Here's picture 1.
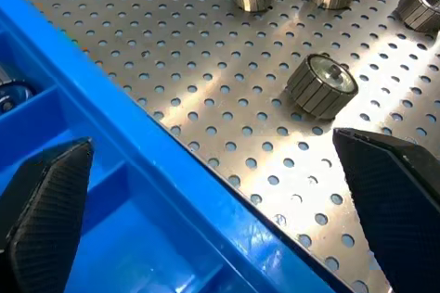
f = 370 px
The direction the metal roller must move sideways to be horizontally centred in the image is left.
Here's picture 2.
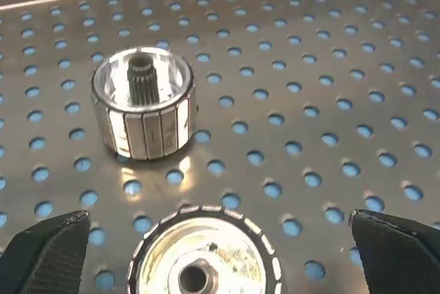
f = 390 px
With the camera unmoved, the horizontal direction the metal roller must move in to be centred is right.
